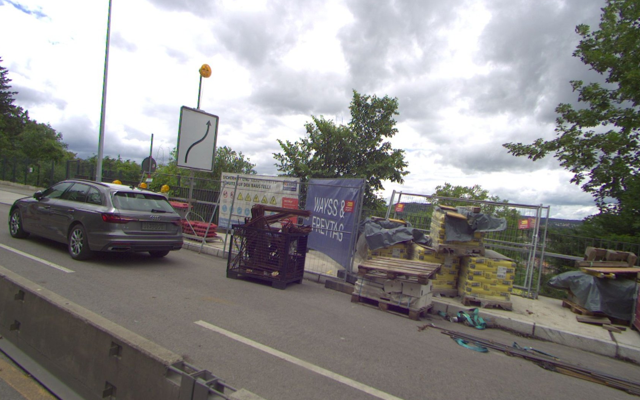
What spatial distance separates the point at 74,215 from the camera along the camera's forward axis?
23.5 feet

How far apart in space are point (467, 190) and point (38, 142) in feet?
119

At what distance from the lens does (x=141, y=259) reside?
7881 mm

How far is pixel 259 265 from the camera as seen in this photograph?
697 centimetres

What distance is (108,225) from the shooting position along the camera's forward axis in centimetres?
676

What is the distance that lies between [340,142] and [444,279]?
6387 mm

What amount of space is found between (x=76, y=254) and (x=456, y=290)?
6992 mm

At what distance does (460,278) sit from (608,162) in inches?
275

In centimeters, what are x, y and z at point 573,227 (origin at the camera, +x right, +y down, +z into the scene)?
(701, 73, 1002)

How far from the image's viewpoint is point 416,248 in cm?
693

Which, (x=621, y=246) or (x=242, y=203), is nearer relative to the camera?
(x=621, y=246)

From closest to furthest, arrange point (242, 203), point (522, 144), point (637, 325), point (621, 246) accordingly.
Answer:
point (637, 325), point (621, 246), point (522, 144), point (242, 203)

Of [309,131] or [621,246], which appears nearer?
[621,246]

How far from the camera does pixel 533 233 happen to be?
306 inches

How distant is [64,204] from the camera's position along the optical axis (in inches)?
294

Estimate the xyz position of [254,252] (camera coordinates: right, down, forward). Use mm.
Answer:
(-1295, 1005, 7413)

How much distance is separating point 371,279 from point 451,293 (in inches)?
64.7

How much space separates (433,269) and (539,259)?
3.35 m

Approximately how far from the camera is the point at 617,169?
9.66 metres

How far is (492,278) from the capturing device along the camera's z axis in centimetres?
626

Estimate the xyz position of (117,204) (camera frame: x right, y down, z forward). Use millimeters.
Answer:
(-3704, 77, 7018)

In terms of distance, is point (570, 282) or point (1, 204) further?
point (1, 204)

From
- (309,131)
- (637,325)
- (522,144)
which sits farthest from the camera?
(309,131)
